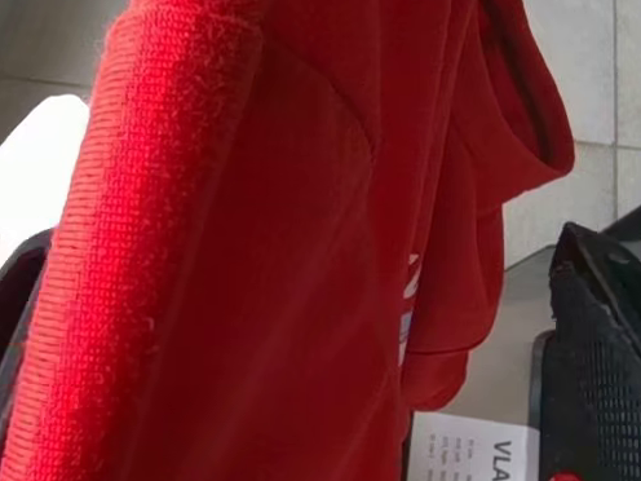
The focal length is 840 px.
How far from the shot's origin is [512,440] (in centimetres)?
66.9

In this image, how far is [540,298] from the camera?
28.90 inches

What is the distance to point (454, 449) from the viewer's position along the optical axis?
66.4 cm

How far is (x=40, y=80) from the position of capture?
3.810ft

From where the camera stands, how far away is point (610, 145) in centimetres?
110.3

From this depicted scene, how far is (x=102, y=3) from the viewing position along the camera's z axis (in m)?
1.23

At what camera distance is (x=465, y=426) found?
673mm

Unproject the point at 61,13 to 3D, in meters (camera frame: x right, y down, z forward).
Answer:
(-0.383, -0.333, 1.218)

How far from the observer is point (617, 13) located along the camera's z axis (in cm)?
120.4

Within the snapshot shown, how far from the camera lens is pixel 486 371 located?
0.70m
